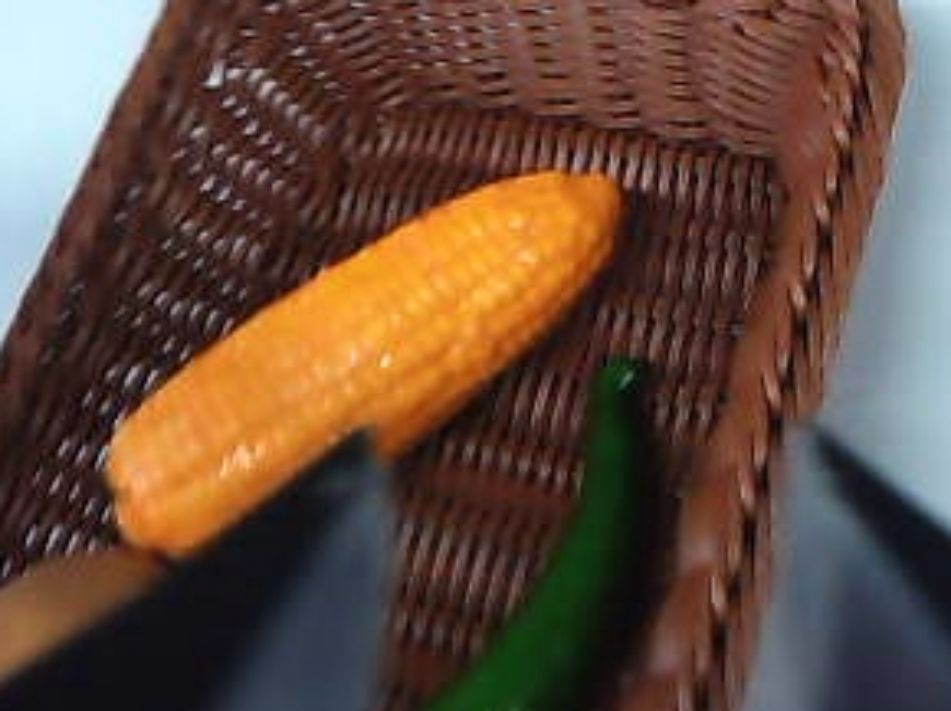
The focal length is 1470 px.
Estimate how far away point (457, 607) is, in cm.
34.3
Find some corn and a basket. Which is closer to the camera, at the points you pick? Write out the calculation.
Corn: pixel (372, 348), depth ≈ 33.0 cm
Basket: pixel (500, 24), depth ≈ 38.4 cm
Compare the depths: 33.0 < 38.4
Closer: corn
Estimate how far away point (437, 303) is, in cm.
33.3
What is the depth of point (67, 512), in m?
0.352
